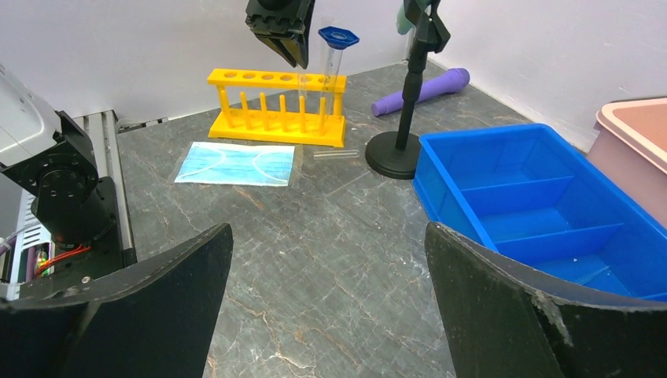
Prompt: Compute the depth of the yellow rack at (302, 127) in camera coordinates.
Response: 57.6 centimeters

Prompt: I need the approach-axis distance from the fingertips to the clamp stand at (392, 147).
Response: 32.2 centimeters

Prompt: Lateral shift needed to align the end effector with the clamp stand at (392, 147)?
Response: 10.1 centimeters right

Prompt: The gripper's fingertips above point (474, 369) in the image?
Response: yes

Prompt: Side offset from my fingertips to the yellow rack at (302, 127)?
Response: 4.8 centimeters left

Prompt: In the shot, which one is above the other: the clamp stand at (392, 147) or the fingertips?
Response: the clamp stand at (392, 147)

